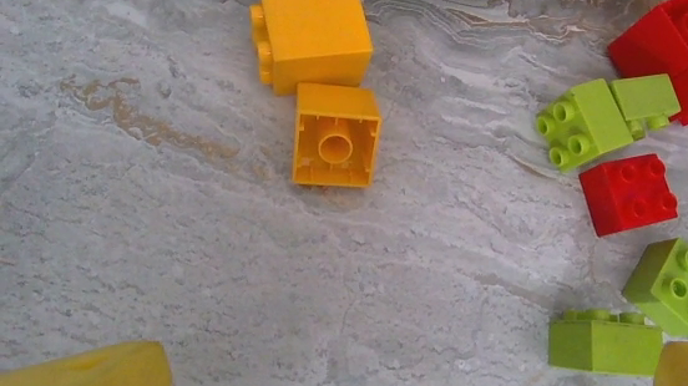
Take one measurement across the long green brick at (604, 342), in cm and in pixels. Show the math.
Real size ≈ 2.3 cm
Edges: (602, 373), (608, 312)
Size in pixels = √((608 - 602)² + (373 - 312)²) = 61 px
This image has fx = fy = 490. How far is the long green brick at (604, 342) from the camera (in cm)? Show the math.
Distance = focal length × real size / size in pixels = 490 × 2.3 / 61 = 18.5 cm
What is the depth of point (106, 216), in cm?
18.0
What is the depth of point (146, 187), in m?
0.19
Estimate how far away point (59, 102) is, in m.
0.19
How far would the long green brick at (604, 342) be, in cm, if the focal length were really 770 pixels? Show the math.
Distance = focal length × real size / size in pixels = 770 × 2.3 / 61 = 29.0 cm
